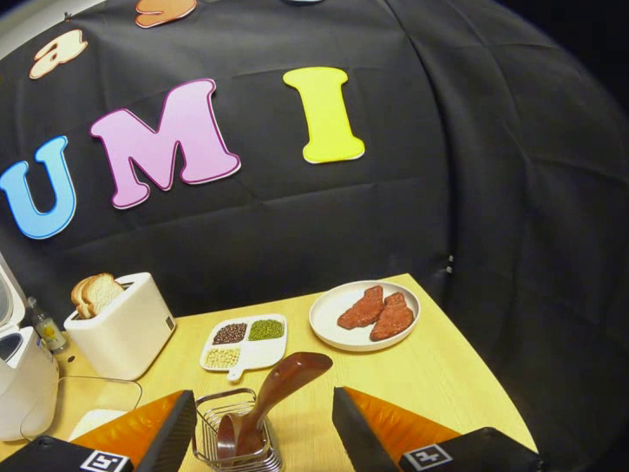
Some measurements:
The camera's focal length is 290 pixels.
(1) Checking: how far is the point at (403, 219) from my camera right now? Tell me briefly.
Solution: The camera is separated from the point at (403, 219) by 740 mm.
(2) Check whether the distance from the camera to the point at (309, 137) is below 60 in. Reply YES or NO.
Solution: YES
